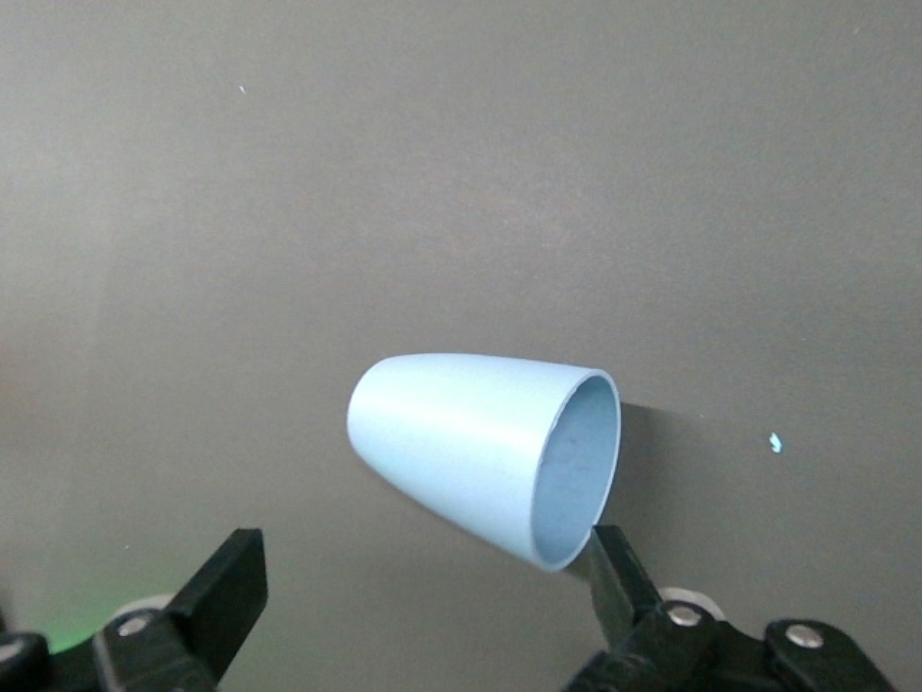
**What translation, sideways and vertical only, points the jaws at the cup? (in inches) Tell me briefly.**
0.9 in right and 1.1 in up, roughly.

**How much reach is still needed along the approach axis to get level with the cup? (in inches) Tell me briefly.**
Something like 1.4 in.

